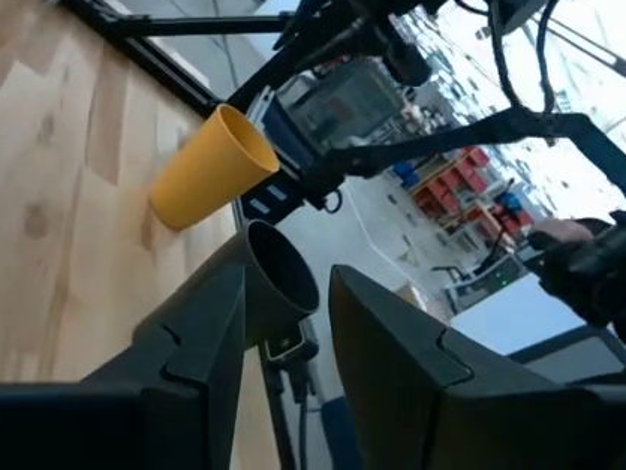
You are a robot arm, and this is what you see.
the yellow-orange cup width estimate: 76 mm.
the yellow-orange cup estimated length: 137 mm.
